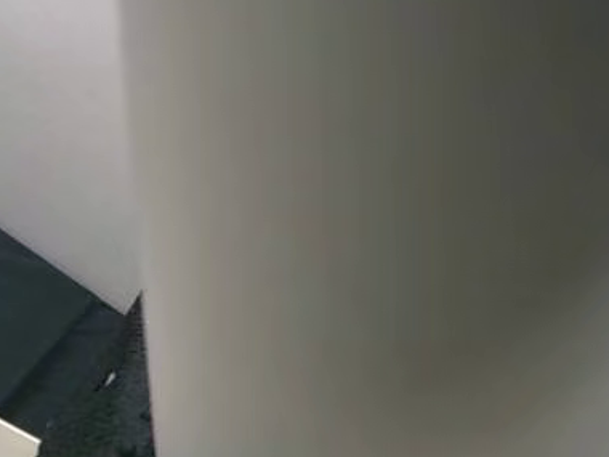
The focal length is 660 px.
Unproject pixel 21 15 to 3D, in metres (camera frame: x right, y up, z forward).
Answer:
(-0.220, 0.166, 0.493)

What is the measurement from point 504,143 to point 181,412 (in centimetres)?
3.5

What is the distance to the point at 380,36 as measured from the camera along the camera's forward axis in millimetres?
40

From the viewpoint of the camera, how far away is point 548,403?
0.051m

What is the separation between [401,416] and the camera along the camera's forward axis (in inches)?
1.95

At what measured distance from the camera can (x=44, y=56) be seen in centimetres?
50.1

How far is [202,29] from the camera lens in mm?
67

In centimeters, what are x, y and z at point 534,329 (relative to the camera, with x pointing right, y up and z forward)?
(1.6, -0.7, 4.8)

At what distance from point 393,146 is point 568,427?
0.028 metres

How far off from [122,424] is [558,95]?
0.052 m

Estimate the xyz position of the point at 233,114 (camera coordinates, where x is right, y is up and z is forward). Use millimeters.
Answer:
(-5, 8, 45)

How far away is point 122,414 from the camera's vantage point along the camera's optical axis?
2.67 inches

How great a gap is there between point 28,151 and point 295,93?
20.89 inches

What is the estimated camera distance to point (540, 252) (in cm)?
4.5

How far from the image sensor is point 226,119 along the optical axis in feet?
0.150

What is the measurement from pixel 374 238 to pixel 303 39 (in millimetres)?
14

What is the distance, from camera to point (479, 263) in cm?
4.5

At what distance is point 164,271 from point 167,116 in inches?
0.92
